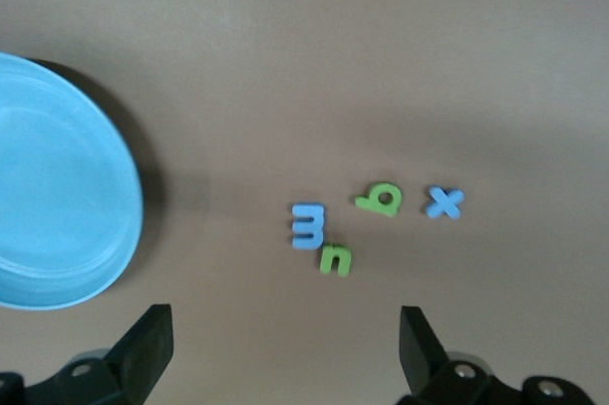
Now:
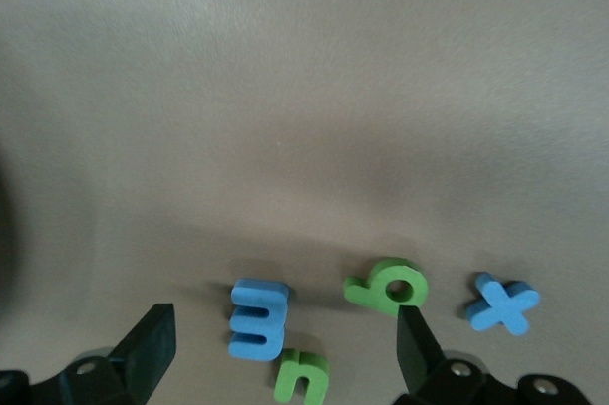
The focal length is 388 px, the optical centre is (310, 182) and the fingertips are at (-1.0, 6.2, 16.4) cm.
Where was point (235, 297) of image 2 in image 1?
[294, 212]
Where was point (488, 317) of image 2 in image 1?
[437, 210]
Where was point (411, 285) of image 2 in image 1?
[392, 195]
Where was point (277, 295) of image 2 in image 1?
[318, 208]
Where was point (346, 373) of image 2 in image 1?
[361, 250]
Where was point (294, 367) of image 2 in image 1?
[330, 250]
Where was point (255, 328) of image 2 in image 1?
[307, 229]
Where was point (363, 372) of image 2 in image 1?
[370, 250]
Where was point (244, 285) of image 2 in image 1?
[299, 205]
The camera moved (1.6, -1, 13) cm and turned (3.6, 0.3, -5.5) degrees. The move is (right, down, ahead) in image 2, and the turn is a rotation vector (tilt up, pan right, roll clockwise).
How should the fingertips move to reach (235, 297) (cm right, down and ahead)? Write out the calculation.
In image 1: (294, 212)
Lens distortion: small
Corrected for the turn = (294, 212) rotated by (-3.6, -0.3, 5.5) degrees = (288, 235)
Disparity in y = 235 − 297 = -62 px
Pixels from centre = 235 − 182 = 53 px
Depth = (focal length × move down − pixels from centre × move ahead) ÷ disparity = (388 × (-1) − 53 × 13) ÷ (-62) = (-388 − 689) ÷ (-62) = -1077 ÷ (-62) = 17.4 cm
Right of the camera = (x − centre x) × depth ÷ focal length = (235 − 310) × 17.4 ÷ 388 = -3.4 cm
Down from the camera = (y − centre y) × depth ÷ focal length = (297 − 182) × 17.4 ÷ 388 = 5.2 cm
Offset = (right, down, depth) − fingertips = (-3.4, 5.2, 17.4) − (-1.0, 6.2, 16.4) = (-2.4, -1.0, 1.0) cm
Between the fingers? maybe
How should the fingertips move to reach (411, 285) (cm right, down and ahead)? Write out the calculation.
In image 1: (392, 195)
Lens distortion: small
Corrected for the turn = (392, 195) rotated by (-3.6, -0.3, 5.5) degrees = (387, 227)
Disparity in y = 227 − 285 = -58 px
Pixels from centre = 227 − 182 = 45 px
Depth = (focal length × move down − pixels from centre × move ahead) ÷ disparity = (388 × (-1) − 45 × 13) ÷ (-58) = (-388 − 585) ÷ (-58) = -973 ÷ (-58) = 16.8 cm
Right of the camera = (x − centre x) × depth ÷ focal length = (411 − 310) × 16.8 ÷ 388 = 4.4 cm
Down from the camera = (y − centre y) × depth ÷ focal length = (285 − 182) × 16.8 ÷ 388 = 4.5 cm
Offset = (right, down, depth) − fingertips = (4.4, 4.5, 16.8) − (-1.0, 6.2, 16.4) = (5.4, -1.7, 0.4) cm
Between the fingers? no
